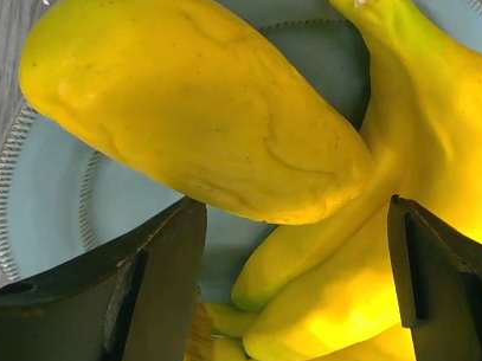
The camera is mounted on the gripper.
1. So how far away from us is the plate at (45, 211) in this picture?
about 6.1 inches
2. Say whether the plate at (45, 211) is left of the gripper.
yes
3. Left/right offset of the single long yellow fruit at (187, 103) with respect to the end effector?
1.0 inches left
